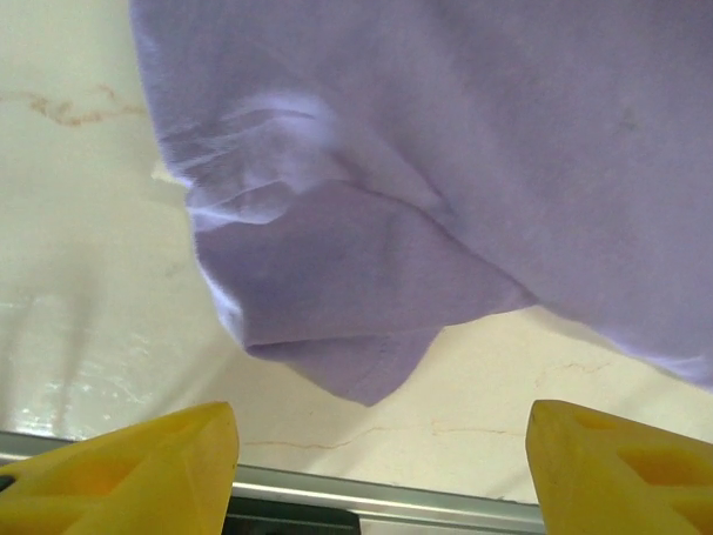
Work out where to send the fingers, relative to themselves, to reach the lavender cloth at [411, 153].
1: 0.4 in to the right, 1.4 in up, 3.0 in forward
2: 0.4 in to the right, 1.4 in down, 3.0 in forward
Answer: 1
